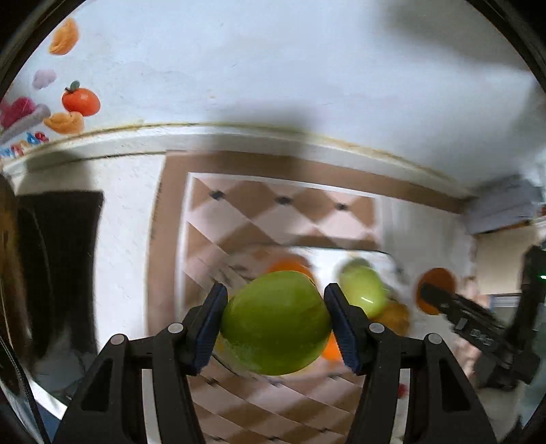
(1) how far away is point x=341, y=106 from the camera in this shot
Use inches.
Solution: 8.3 inches
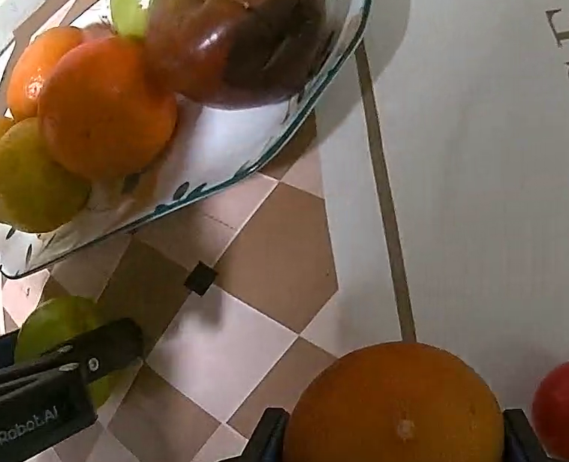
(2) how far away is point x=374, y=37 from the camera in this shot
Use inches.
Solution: 6.8 inches
